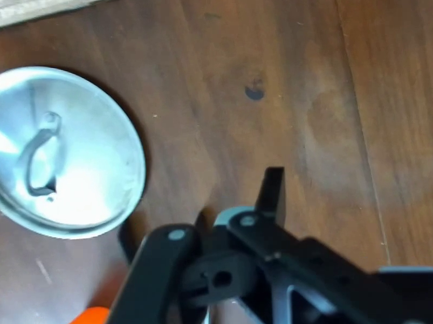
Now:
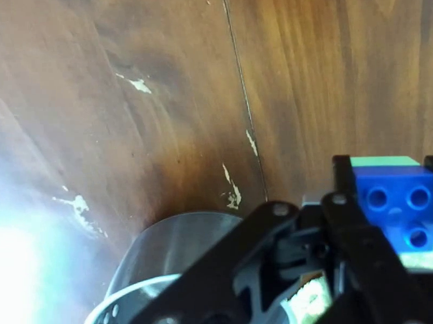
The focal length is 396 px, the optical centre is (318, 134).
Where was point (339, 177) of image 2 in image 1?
on the gripper
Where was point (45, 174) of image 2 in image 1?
out of view
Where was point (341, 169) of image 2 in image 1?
on the gripper
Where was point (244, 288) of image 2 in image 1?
on the gripper
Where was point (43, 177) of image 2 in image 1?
out of view
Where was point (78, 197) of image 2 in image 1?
out of view
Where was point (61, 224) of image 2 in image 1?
out of view
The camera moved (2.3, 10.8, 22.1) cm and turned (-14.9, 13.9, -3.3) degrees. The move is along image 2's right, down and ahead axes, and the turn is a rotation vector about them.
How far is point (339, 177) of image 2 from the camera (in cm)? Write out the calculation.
Match in image 1: it moves with the camera, so can't triangulate
Depth by eye: about 14.5 cm
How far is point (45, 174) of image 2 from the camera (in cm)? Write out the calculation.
Match in image 1: out of view, so can't triangulate
Depth by eye: about 29.9 cm
